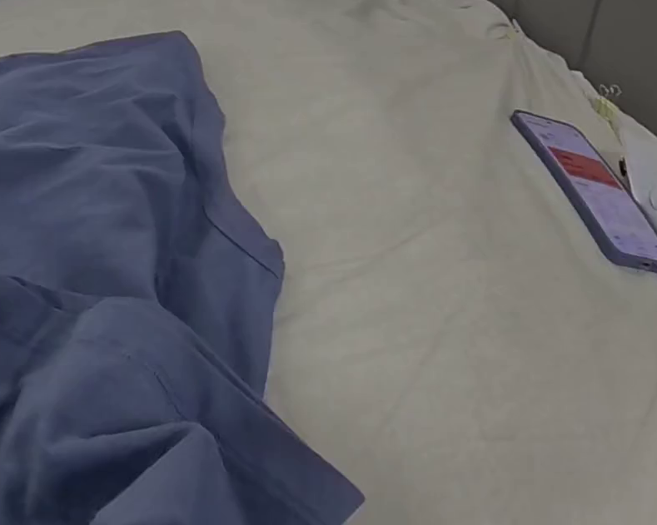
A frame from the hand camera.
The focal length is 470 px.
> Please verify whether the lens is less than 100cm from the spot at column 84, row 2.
Yes.
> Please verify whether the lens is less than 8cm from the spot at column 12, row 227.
No.
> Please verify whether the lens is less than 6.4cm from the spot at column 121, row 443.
No.
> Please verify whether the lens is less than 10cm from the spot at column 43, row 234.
No.
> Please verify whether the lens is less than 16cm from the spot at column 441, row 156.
No.
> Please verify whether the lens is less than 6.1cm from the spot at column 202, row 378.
No.
